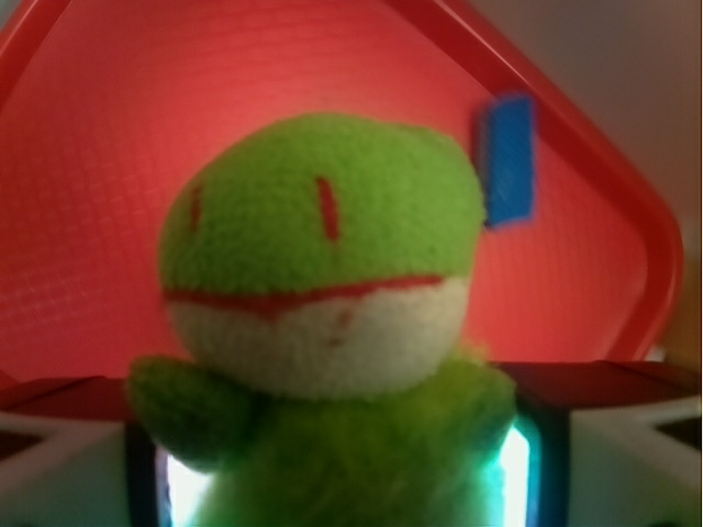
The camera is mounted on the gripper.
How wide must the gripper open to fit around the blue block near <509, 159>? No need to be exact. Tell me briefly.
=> Edge to edge, the blue block near <509, 159> spans 4 centimetres.
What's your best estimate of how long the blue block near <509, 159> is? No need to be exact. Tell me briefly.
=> Tip to tip, the blue block near <509, 159> measures about 8 centimetres.
